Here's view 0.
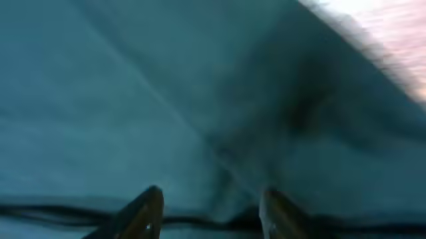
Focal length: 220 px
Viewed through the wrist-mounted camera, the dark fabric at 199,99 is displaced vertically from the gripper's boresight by 2.8 cm up.
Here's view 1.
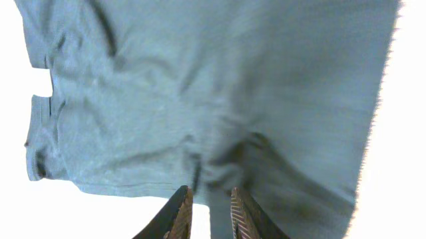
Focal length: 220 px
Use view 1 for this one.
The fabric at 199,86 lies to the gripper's left.
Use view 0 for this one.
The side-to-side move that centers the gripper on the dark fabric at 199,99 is 0.7 cm left.
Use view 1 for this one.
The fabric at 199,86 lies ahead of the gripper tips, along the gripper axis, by 13.2 cm.
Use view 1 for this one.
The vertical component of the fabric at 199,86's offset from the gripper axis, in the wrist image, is 1.2 cm up.
